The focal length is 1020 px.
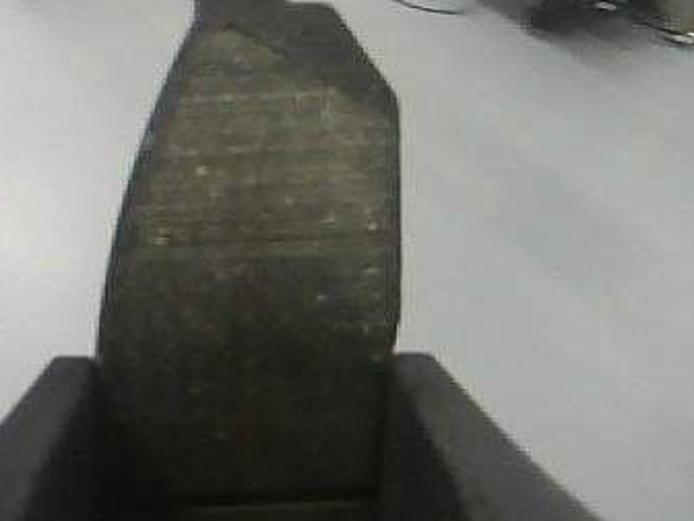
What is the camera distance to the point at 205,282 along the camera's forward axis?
0.110 metres

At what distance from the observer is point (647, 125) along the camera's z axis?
7.629 feet

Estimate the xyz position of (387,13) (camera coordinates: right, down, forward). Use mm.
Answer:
(101, -612, 2498)

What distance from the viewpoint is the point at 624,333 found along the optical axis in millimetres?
1772

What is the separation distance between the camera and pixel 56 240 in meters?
1.621

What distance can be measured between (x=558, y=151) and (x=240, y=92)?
6.922 feet

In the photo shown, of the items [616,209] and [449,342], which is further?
[616,209]

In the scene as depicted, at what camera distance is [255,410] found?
11.3cm

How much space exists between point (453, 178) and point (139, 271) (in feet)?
6.311

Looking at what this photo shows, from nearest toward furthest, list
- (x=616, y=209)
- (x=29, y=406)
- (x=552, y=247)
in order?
(x=29, y=406)
(x=552, y=247)
(x=616, y=209)

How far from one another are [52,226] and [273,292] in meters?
1.608

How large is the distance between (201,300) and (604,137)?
222.9 cm

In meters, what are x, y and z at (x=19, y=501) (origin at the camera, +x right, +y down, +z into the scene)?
(-0.028, 0.020, 0.086)

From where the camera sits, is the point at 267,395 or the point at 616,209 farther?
the point at 616,209

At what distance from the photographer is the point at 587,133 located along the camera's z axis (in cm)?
224.9

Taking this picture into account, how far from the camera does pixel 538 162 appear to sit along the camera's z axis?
6.960 feet

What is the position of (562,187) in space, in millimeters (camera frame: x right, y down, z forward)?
(425, -148, 2072)

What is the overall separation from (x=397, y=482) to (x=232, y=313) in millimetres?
25

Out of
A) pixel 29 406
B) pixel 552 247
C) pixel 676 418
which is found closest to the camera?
pixel 29 406

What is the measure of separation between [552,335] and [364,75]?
5.422 feet

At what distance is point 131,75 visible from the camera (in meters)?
2.042

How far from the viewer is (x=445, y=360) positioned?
5.335 ft
